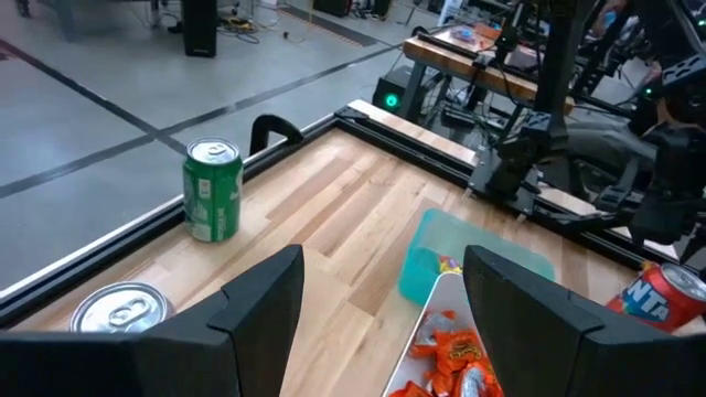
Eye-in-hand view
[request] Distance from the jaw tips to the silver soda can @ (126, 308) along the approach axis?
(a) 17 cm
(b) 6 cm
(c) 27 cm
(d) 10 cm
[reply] d
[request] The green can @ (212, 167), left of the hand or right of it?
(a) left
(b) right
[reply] a
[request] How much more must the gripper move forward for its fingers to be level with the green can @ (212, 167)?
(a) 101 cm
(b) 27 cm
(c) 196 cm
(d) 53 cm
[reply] b
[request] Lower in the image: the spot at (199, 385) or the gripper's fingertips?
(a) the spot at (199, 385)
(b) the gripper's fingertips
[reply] a
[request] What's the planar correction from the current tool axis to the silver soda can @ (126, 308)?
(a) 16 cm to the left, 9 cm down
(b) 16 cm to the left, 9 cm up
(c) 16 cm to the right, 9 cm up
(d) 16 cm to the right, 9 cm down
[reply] a
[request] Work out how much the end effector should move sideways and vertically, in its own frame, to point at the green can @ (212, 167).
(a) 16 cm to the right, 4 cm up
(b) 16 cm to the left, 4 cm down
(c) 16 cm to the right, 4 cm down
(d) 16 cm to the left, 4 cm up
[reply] b
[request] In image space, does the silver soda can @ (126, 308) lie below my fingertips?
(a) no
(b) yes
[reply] b
